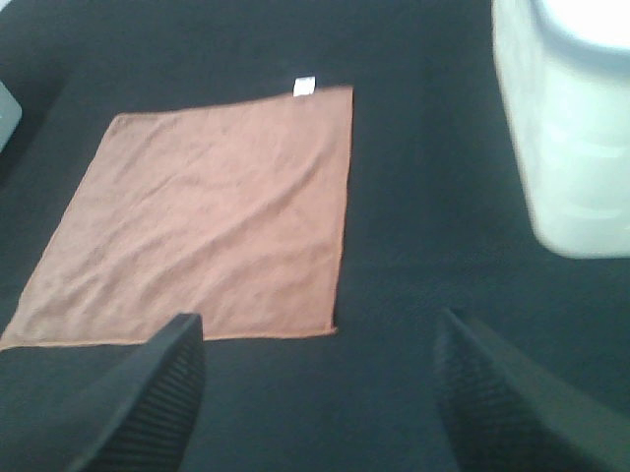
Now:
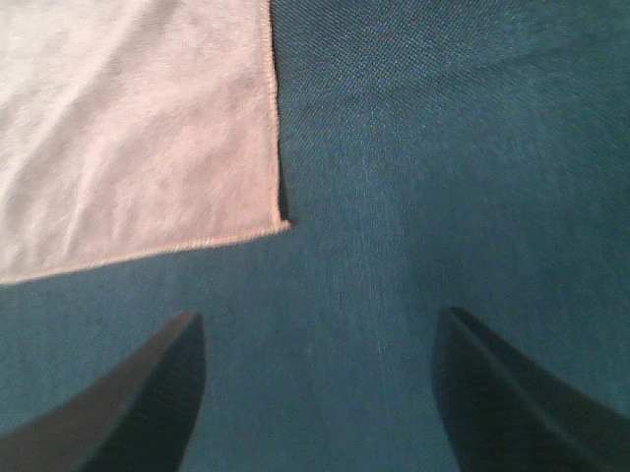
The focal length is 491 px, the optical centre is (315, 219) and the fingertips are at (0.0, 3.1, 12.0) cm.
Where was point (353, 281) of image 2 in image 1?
[374, 372]
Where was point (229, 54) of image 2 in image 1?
[316, 232]
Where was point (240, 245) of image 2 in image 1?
[300, 339]
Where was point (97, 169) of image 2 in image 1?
[214, 281]
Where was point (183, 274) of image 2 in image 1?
[256, 353]
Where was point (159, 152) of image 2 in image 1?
[259, 278]
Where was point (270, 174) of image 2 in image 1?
[329, 300]
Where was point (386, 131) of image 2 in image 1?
[406, 289]
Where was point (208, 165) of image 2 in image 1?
[290, 289]
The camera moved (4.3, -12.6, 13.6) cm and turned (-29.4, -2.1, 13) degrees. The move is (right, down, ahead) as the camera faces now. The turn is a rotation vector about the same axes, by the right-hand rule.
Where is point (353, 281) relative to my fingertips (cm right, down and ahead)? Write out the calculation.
In image 1: (374, 372)
Lens distortion: small
With the camera's turn undone = (374, 372) rotated by (29.4, 2.1, -13) degrees = (395, 97)
Shift in y = 97 - 281 = -184 px
Pixels from centre = 97 - 219 = -122 px
Depth = (focal length * move down - pixels from centre * move ahead) / shift = (491 * (-12.6) - (-122) * 13.6) / (-184) = (-6186.6 - (-1659.2)) / (-184) = -4527.4 / (-184) = 24.6 cm
Right of the camera = (x - centre x) * depth / focal length = (353 - 315) * 24.6 / 491 = 1.9 cm
Down from the camera = (y - centre y) * depth / focal length = (281 - 219) * 24.6 / 491 = 3.1 cm
Offset = (right, down, depth) - fingertips = (1.9, 3.1, 24.6) - (0.0, 3.1, 12.0) = (1.9, 0.0, 12.6) cm
Is that point where the fingertips would close? no
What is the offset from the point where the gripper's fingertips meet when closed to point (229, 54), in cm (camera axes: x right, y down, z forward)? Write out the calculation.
In image 1: (316, 232)
Lens distortion: small
With the camera's turn undone = (316, 232) rotated by (29.4, 2.1, -13) degrees = (307, -41)
Shift in y = -41 - 54 = -95 px
Pixels from centre = -41 - 219 = -260 px
Depth = (focal length * move down - pixels from centre * move ahead) / shift = (491 * (-12.6) - (-260) * 13.6) / (-95) = (-6186.6 - (-3536)) / (-95) = -2650.6 / (-95) = 27.9 cm
Right of the camera = (x - centre x) * depth / focal length = (229 - 315) * 27.9 / 491 = -4.9 cm
Down from the camera = (y - centre y) * depth / focal length = (54 - 219) * 27.9 / 491 = -9.4 cm
Offset = (right, down, depth) - fingertips = (-4.9, -9.4, 27.9) - (0.0, 3.1, 12.0) = (-4.9, -12.5, 15.9) cm
Is that point where the fingertips would close? no
